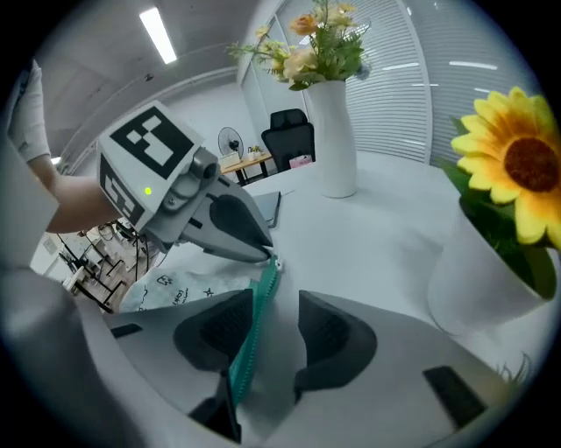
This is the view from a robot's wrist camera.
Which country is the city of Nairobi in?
Kenya
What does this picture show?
A fisheye view of a white table in an office-like room, where grippers are positioned around a teal zipper strip, with flowers standing nearby.
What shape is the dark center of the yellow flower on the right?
Round
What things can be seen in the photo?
Grippers, a teal strip, a patterned cloth-like item, a sunflower in a white pot, a vase of flowers, a black chair, a fan and window blinds.
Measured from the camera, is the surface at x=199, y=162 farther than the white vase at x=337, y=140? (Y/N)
N.
